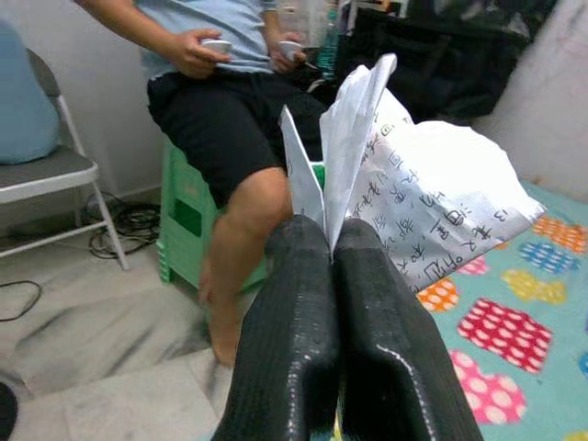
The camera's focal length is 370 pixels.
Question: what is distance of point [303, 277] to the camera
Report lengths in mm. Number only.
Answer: 65

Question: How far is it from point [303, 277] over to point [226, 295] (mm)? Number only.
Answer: 807

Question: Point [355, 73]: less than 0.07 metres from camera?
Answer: Nope.

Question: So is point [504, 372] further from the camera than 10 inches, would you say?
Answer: Yep.

